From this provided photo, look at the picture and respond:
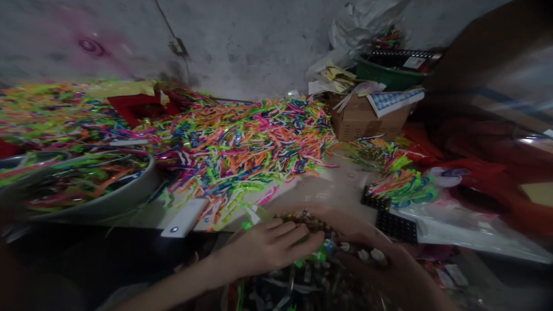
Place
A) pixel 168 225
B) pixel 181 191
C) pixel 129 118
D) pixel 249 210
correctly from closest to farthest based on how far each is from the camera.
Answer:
pixel 249 210
pixel 168 225
pixel 181 191
pixel 129 118

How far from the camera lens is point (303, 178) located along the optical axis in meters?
0.621

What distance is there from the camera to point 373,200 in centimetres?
49.0

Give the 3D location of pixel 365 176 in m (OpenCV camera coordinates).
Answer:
(0.415, 0.133, 0.602)

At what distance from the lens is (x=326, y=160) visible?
29.29 inches

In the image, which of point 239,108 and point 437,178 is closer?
point 437,178

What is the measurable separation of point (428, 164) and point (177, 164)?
48.54 inches

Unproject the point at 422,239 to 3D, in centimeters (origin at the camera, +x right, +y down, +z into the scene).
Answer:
(44.0, 33.9, 36.1)

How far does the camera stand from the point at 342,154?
75.5cm

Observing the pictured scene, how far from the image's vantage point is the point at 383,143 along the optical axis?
0.702 m

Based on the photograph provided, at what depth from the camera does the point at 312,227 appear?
14.25 inches

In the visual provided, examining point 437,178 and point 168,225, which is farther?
point 168,225

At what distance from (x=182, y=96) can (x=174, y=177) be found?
0.897 metres

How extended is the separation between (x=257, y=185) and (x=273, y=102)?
61.4cm

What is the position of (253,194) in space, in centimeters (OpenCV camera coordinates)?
(-9.0, 21.1, 58.0)

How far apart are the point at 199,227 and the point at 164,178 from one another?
37.3 cm

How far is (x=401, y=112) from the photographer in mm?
637

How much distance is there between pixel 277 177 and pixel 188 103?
104.0 cm

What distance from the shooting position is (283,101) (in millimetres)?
827

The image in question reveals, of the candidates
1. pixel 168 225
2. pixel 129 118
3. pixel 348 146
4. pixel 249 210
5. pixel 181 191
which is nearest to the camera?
pixel 249 210

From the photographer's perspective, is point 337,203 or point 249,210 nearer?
point 249,210

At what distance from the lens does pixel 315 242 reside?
6.49 inches

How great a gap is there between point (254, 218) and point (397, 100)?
838 millimetres
